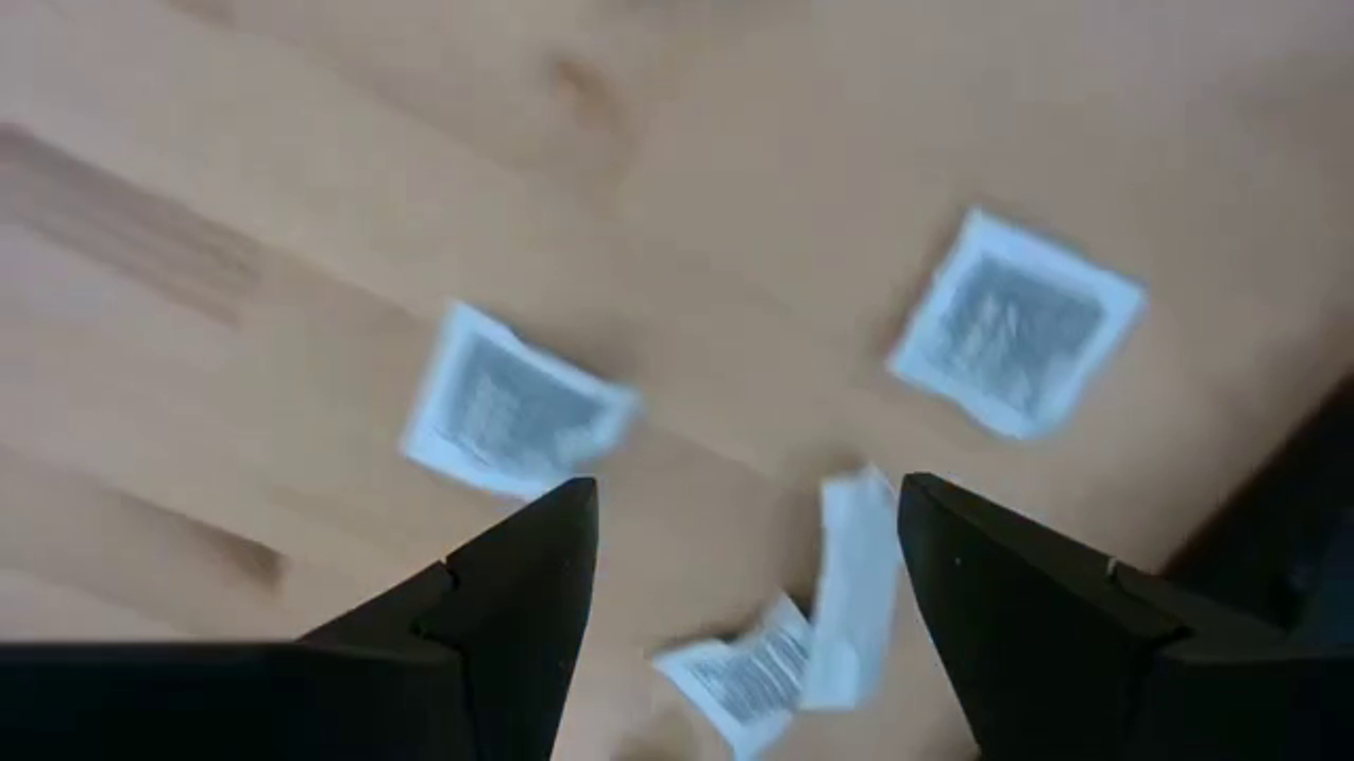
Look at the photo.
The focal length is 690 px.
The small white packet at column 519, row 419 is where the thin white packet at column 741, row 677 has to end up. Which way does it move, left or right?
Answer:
Left.
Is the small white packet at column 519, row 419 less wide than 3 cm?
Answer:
No.
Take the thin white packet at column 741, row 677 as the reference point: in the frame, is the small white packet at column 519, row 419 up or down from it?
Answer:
Up.
